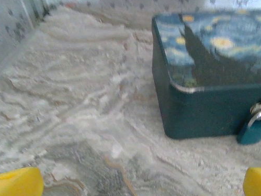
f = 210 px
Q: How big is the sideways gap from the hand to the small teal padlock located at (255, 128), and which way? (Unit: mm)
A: 107 millimetres to the right.
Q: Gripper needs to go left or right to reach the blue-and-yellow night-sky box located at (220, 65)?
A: Right.
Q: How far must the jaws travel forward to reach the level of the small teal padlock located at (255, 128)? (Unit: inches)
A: 3.8 inches.
